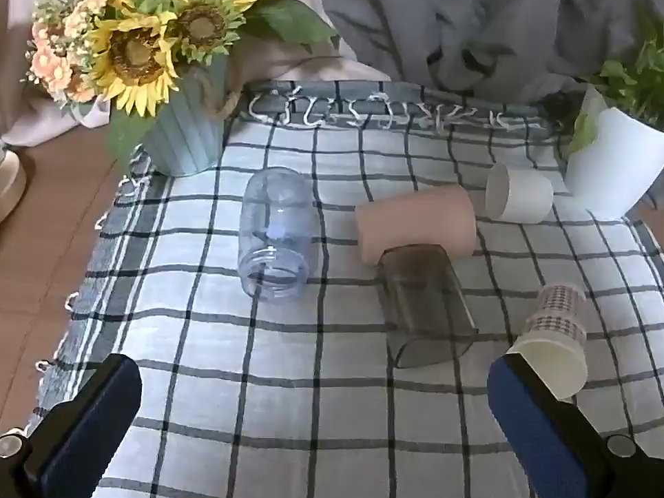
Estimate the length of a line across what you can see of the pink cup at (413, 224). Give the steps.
Real size ~ 11.3 cm
Edges: (357, 229), (476, 220)
Size in the image = sqrt((476 - 357)**2 + (229 - 220)**2) = 119 px
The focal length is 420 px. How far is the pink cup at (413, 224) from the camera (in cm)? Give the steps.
Depth = focal length * real size / size in the image = 420 * 11.3 / 119 = 39.9 cm
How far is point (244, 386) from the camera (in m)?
0.34
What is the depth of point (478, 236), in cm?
45.1
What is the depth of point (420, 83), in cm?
57.8
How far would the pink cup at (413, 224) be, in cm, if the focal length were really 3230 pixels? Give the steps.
Depth = focal length * real size / size in the image = 3230 * 11.3 / 119 = 306.7 cm
